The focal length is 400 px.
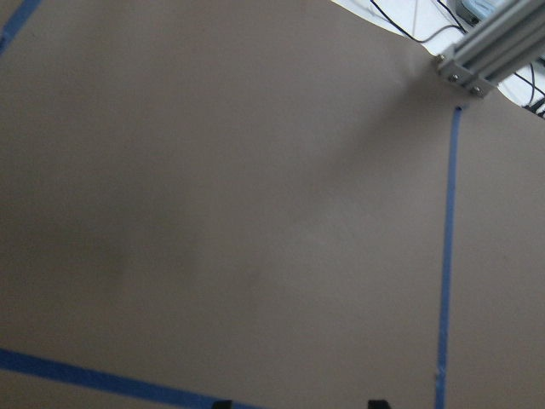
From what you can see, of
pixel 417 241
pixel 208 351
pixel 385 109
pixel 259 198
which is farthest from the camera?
pixel 385 109

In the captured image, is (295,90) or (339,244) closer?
(339,244)

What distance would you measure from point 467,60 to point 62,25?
0.386 m

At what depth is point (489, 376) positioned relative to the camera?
33.9 centimetres

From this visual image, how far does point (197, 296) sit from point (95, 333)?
0.065 meters

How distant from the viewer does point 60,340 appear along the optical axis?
0.752 feet

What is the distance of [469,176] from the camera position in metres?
0.409

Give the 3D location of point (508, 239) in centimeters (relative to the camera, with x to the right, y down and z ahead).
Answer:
(23.9, 3.3, 40.1)

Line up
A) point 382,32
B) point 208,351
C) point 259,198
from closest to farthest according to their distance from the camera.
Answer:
point 208,351
point 259,198
point 382,32

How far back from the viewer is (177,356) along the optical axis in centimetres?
25.0

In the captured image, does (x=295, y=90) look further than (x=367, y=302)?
Yes

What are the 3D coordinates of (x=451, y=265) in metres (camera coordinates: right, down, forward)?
(0.163, 0.053, 0.360)

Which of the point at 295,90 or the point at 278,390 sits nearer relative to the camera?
the point at 278,390

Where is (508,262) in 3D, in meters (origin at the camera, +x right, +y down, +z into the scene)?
(0.233, 0.055, 0.391)

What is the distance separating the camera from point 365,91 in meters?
0.391

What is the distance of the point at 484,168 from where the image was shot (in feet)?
1.385

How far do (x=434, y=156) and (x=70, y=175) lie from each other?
1.077 feet

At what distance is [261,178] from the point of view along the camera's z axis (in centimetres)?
31.5

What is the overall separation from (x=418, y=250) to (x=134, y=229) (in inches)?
9.36

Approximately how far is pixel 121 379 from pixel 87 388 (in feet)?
0.061

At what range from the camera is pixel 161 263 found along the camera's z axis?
0.264 meters

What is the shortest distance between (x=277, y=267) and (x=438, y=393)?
16.6 cm

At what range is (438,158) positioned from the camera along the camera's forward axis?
400 mm
